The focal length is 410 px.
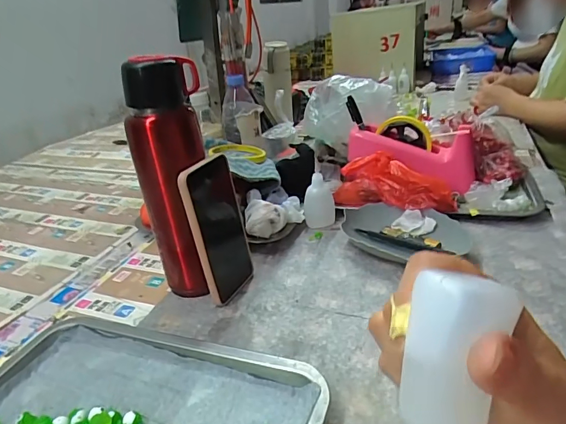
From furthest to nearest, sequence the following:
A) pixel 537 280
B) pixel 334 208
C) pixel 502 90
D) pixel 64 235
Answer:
pixel 502 90 > pixel 64 235 > pixel 334 208 > pixel 537 280

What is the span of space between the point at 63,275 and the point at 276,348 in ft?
1.136

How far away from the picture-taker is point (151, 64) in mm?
404

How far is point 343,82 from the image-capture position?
2.167 ft

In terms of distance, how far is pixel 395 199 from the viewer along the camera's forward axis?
1.892ft

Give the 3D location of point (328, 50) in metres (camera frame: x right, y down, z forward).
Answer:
(0.184, -0.648, 1.664)

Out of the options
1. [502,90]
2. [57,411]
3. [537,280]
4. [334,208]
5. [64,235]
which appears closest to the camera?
[57,411]

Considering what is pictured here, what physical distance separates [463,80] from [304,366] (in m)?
1.101

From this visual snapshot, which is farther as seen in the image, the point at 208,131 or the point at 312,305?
the point at 208,131

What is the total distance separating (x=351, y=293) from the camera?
47.0 cm

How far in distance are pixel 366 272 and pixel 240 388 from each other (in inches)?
8.39

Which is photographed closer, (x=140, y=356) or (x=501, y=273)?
(x=140, y=356)

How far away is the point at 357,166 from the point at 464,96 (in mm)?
778

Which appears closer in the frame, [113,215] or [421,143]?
[421,143]

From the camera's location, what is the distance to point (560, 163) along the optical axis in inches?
37.91

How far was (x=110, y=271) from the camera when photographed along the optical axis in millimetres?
568

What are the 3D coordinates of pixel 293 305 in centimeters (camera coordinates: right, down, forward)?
(1.2, 10.5, 46.1)

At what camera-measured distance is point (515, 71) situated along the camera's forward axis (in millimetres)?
1680

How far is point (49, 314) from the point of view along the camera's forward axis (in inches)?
19.47

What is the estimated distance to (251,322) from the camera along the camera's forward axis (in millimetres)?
444

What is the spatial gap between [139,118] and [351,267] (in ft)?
0.976

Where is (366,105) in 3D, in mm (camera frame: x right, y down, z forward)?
(135, -173, 674)
